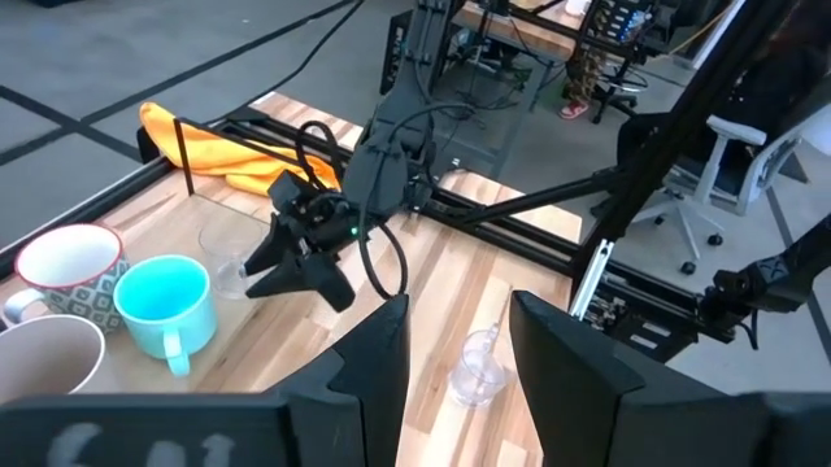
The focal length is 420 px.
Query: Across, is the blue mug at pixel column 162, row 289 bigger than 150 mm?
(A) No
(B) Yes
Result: (A) No
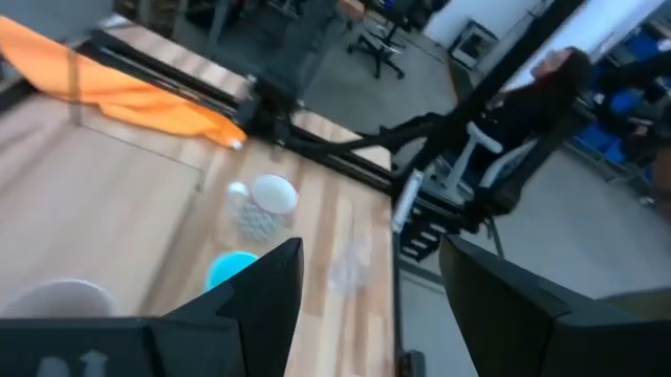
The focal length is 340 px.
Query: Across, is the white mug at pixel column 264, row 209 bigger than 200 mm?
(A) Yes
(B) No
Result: (B) No
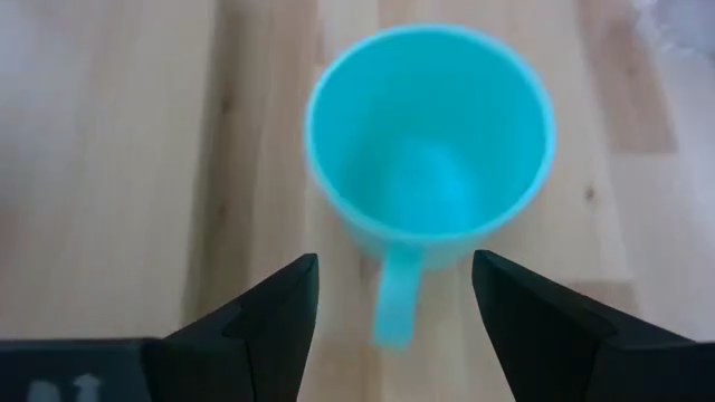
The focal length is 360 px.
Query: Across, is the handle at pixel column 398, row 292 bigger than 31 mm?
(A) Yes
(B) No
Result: (B) No
